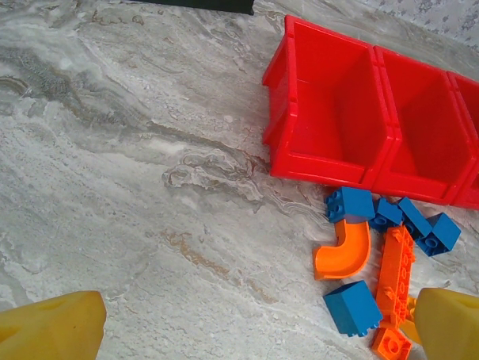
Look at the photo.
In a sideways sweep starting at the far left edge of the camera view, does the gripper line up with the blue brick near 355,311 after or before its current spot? after
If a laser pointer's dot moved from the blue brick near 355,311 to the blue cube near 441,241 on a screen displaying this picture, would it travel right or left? right
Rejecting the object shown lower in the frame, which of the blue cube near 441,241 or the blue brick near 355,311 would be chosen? the blue cube
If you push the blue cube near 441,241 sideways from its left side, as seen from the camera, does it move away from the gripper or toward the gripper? away from the gripper
